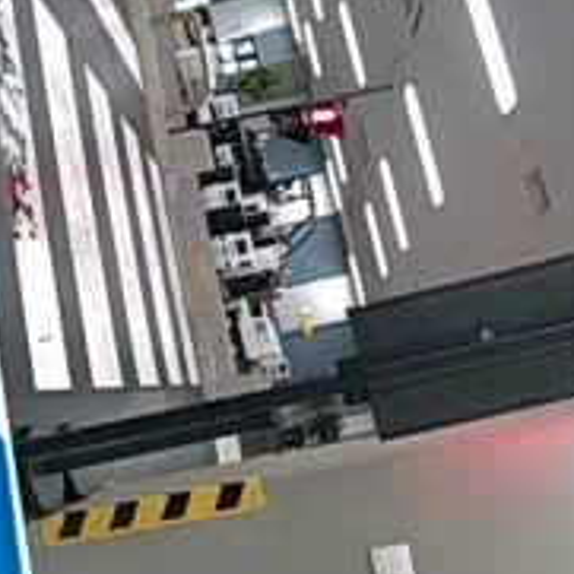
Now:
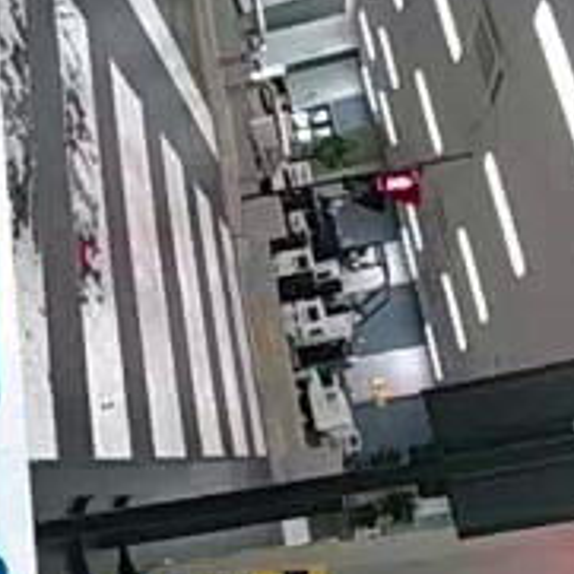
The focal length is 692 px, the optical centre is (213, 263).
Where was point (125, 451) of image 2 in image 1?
[64, 383]
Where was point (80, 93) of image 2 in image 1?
[2, 23]
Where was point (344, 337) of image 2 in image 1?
[271, 269]
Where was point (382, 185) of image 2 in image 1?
[307, 118]
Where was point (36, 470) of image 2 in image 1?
out of view
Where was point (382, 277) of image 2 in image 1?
[307, 209]
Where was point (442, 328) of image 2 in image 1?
[365, 257]
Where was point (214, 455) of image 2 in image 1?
[150, 384]
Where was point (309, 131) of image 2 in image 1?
[234, 63]
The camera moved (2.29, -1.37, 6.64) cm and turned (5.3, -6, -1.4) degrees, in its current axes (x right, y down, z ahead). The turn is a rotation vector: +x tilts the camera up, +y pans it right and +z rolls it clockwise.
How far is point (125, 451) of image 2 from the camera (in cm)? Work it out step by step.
Same point in image 1: (64, 383)
Lens distortion: small
Without the rotation = (64, 383) rotated by (-5.3, 6, 1.4) degrees = (133, 445)
Shift in x = 133 - 125 = 8 px, too small to triangulate
Depth ~ 290.7 cm
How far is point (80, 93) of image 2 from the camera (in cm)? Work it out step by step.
Same point in image 1: (2, 23)
Lens distortion: small
Without the rotation = (2, 23) rotated by (-5.3, 6, 1.4) degrees = (88, 94)
Shift in x = 88 - 80 = 8 px, too small to triangulate
Depth ~ 329.1 cm
